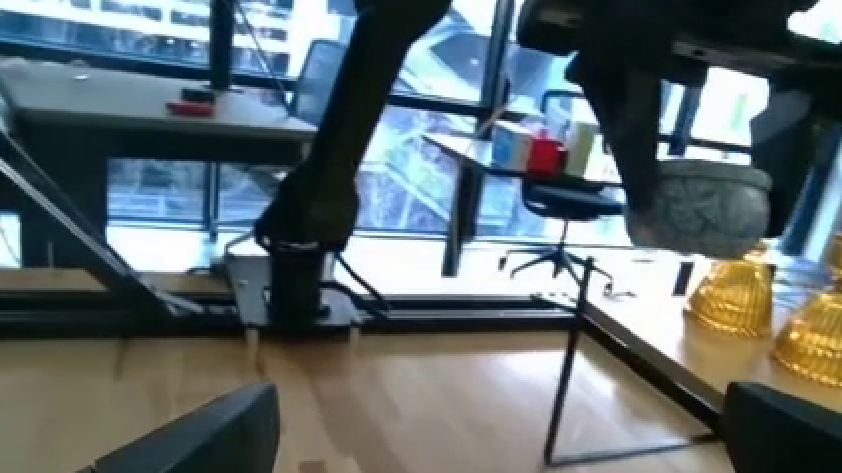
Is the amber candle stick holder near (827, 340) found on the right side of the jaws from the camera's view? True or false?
true
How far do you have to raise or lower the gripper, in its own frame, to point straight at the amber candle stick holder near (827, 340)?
120 mm down
